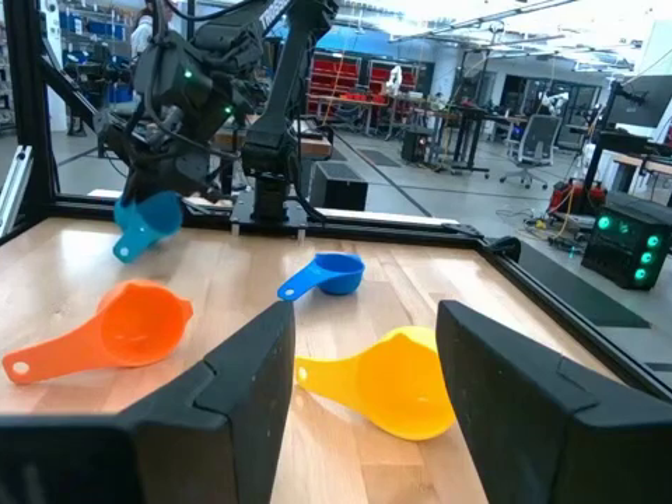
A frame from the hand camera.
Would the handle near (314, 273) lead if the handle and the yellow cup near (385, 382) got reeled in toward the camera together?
no
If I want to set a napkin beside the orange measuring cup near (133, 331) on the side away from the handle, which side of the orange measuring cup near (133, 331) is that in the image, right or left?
left
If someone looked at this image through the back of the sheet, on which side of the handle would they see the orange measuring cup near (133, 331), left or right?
right
